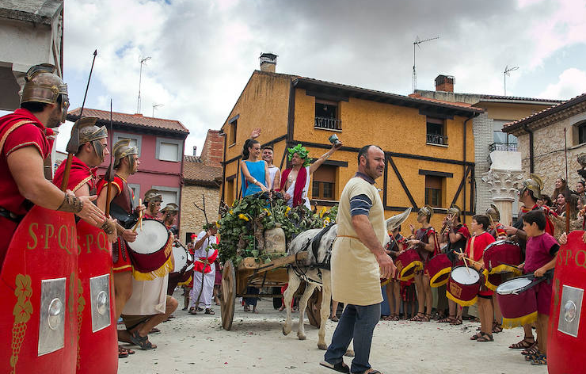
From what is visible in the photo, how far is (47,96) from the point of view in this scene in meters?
3.00

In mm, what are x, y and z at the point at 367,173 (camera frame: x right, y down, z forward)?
(667, -116, 4335)

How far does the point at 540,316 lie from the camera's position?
5.14m

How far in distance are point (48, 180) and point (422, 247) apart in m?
8.13

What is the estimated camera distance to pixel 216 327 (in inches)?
328

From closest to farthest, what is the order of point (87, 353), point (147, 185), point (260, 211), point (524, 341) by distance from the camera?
point (87, 353), point (524, 341), point (260, 211), point (147, 185)

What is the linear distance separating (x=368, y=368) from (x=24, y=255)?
9.54 ft

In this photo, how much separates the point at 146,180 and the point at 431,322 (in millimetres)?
23281

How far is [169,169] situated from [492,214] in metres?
24.0

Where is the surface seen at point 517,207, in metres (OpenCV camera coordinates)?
(10.13, 0.90, 21.22)

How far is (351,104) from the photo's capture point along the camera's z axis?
21.8 metres

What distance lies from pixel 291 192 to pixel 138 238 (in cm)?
286

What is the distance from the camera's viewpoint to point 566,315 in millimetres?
3548

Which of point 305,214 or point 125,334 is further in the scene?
point 305,214

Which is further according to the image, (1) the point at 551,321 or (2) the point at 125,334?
(2) the point at 125,334

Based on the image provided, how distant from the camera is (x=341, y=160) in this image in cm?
2089

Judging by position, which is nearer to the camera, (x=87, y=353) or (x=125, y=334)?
(x=87, y=353)

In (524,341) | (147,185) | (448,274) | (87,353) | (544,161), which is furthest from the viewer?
(147,185)

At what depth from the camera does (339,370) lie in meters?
4.40

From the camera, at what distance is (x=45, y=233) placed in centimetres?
267

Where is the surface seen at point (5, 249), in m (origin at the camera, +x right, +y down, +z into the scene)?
(-1.41, 0.32, 2.69)

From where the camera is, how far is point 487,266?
694 cm

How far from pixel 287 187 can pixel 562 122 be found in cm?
1437
